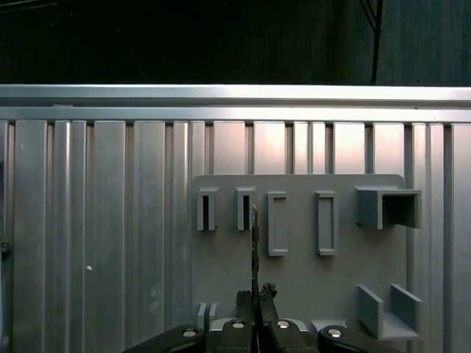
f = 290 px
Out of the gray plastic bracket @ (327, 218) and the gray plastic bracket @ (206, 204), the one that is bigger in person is the gray plastic bracket @ (327, 218).
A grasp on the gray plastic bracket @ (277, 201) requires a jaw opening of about 0.018 m.
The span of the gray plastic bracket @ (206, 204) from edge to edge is 0.016 m.
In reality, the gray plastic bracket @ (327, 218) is 0.019 m wide.
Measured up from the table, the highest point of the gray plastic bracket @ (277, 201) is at 0.018 m.
